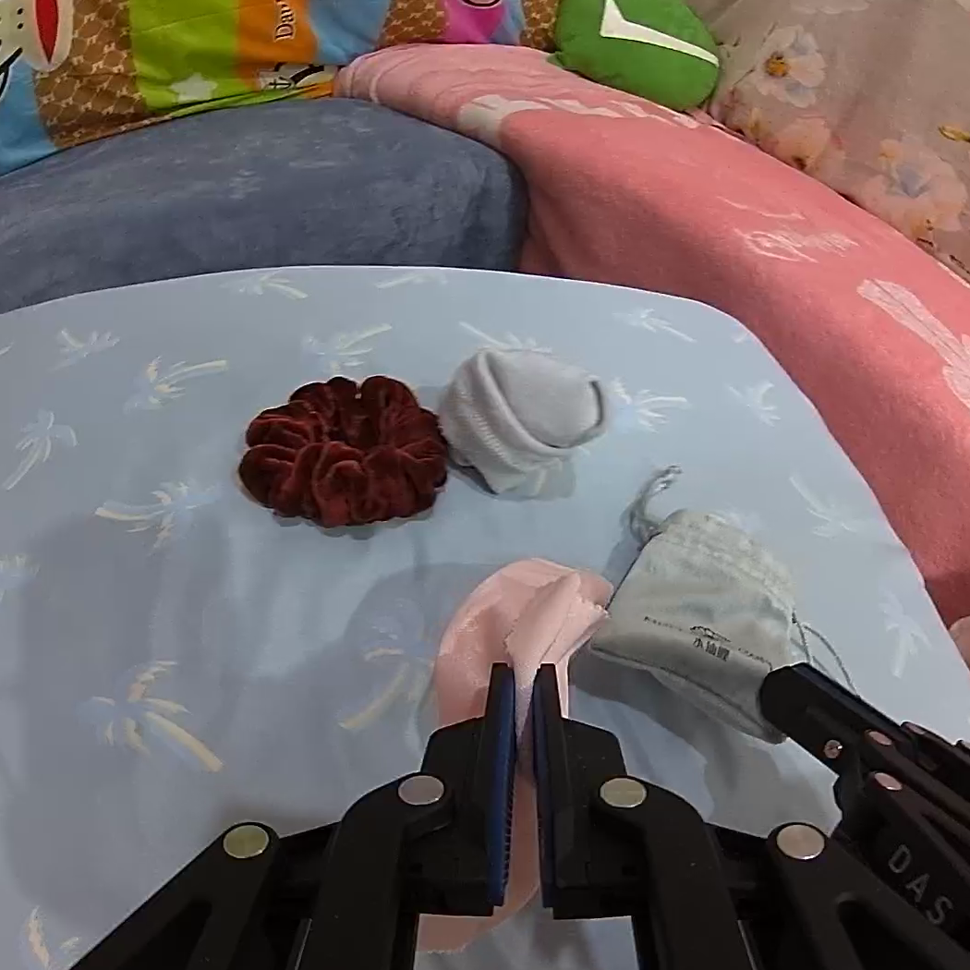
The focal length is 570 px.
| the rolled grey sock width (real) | 2.2 inches |
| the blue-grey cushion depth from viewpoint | 14.6 inches |
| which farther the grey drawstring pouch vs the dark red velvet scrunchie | The dark red velvet scrunchie |
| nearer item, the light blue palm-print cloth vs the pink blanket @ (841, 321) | The light blue palm-print cloth |
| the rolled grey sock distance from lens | 8.2 inches |
